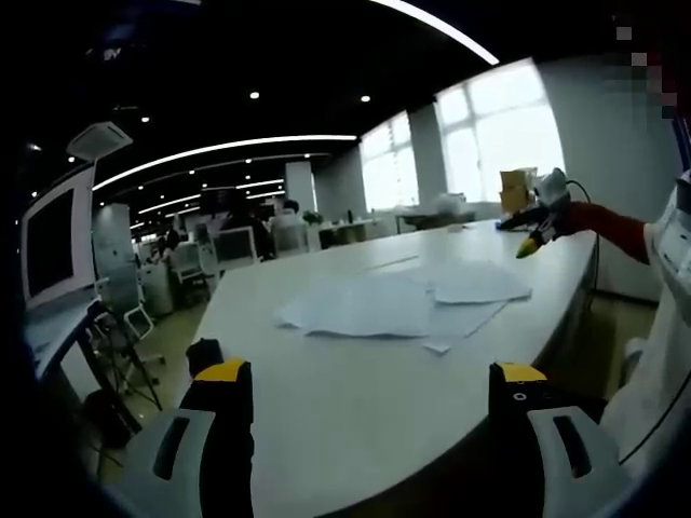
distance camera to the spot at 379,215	4.71 m
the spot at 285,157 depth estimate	4.97 m
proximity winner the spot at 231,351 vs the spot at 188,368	the spot at 188,368
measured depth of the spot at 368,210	5.18 m
